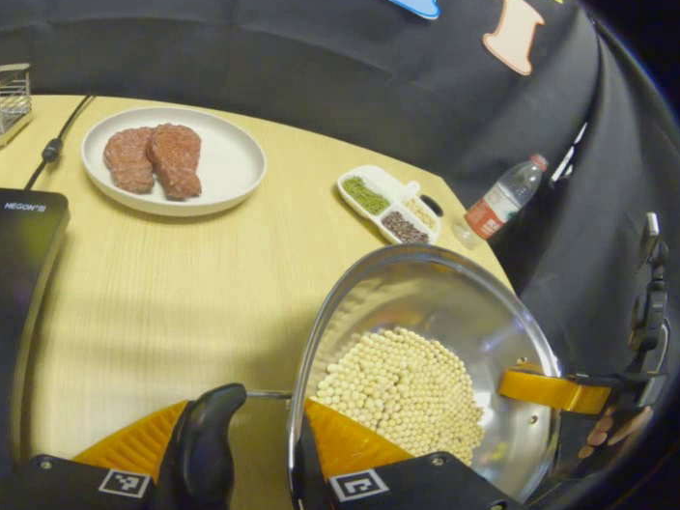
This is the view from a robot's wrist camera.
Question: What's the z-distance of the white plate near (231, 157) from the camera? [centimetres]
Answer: 36.2 cm.

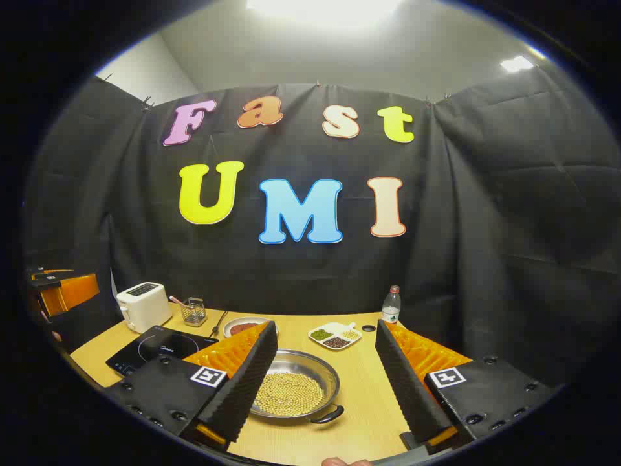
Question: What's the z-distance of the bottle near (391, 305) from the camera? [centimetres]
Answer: 61.6 cm.

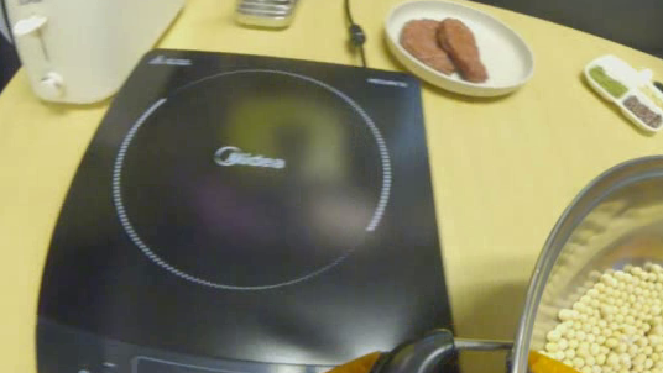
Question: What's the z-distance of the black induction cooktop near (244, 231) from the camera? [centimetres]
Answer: 27.3 cm.

